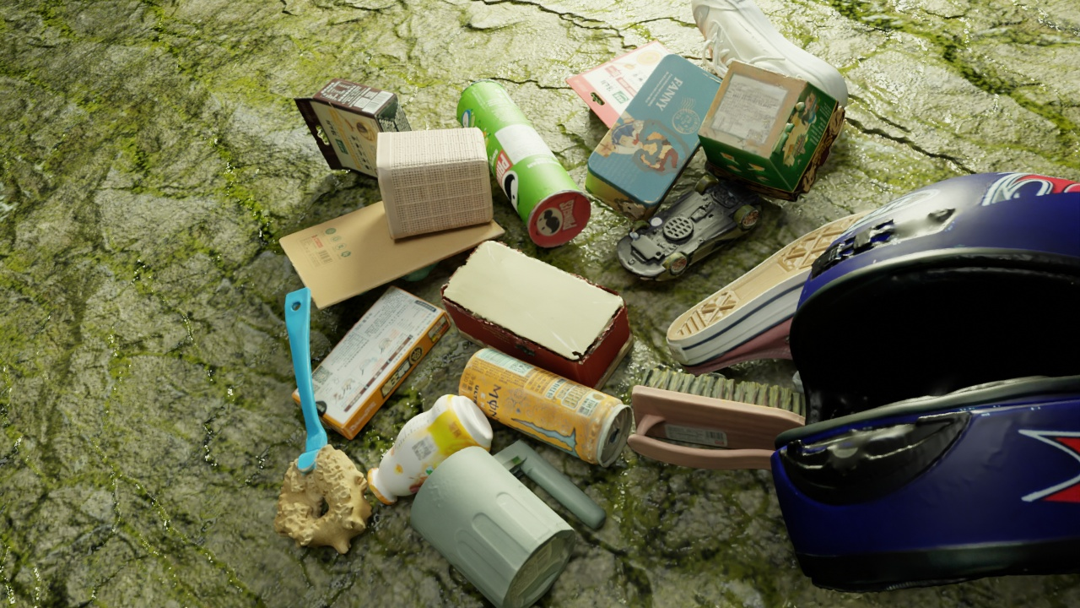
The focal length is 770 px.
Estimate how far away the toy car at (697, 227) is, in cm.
76.4
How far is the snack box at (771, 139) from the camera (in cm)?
75.5
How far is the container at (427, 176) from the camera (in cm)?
81.9
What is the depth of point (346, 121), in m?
0.89
